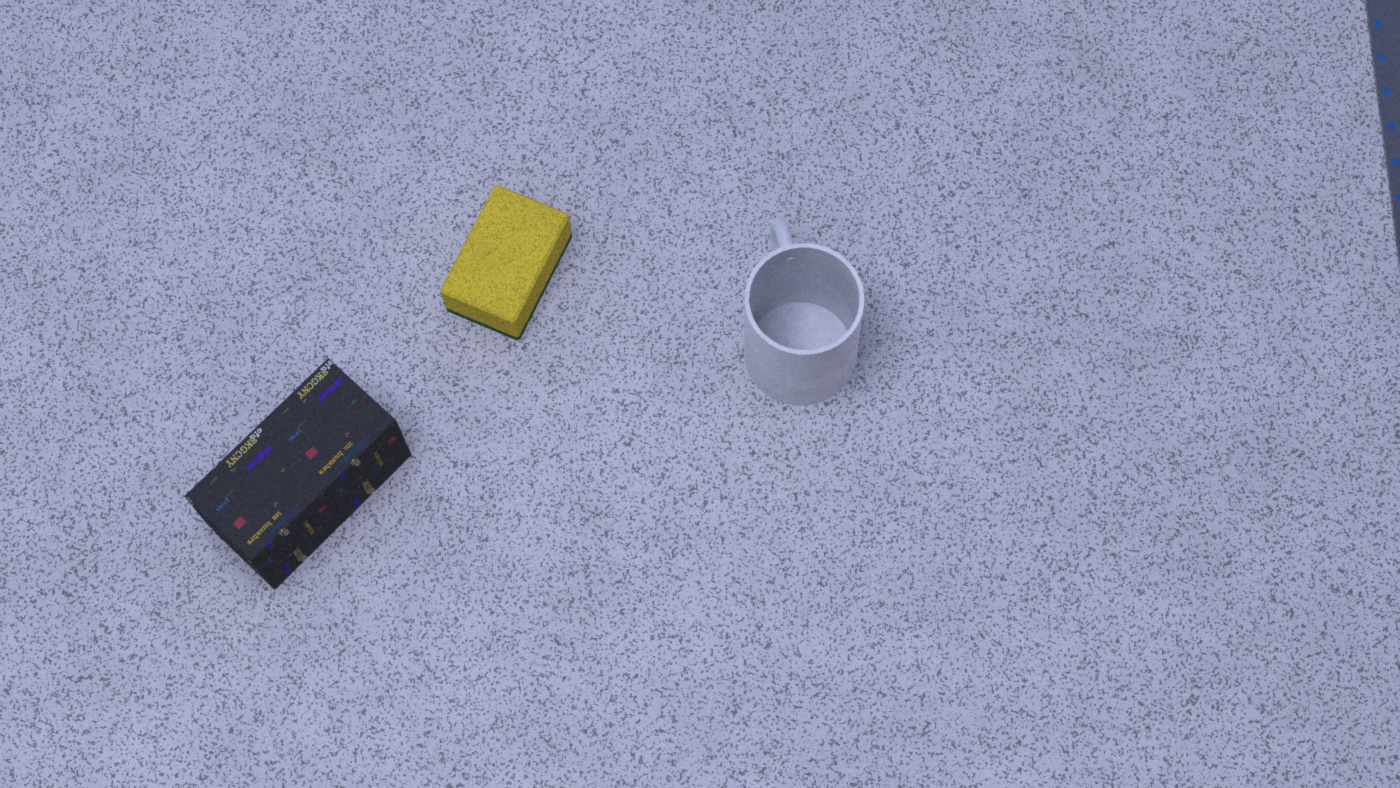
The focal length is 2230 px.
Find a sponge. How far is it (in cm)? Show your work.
Position in the image: (506, 262)
Edges: (476, 322), (537, 201)
Size in the image = sqrt((537 - 476)^2 + (322 - 201)^2) = 136 px
Physical size: about 9.4 cm
Depth = focal length * physical size / size in the image = 2230 * 9.4 / 136 = 154.1 cm
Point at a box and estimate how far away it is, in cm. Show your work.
Position in the image: (300, 473)
Edges: (228, 544), (374, 400)
Size in the image = sqrt((374 - 228)^2 + (544 - 400)^2) = 205 px
Physical size: about 13.1 cm
Depth = focal length * physical size / size in the image = 2230 * 13.1 / 205 = 142.5 cm
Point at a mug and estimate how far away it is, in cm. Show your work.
Position in the image: (801, 317)
Edges: (744, 305), (861, 322)
Size in the image = sqrt((861 - 744)^2 + (322 - 305)^2) = 118 px
Physical size: about 8.1 cm
Depth = focal length * physical size / size in the image = 2230 * 8.1 / 118 = 153.1 cm
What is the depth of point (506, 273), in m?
1.524
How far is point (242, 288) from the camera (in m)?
1.564
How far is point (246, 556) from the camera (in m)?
1.425
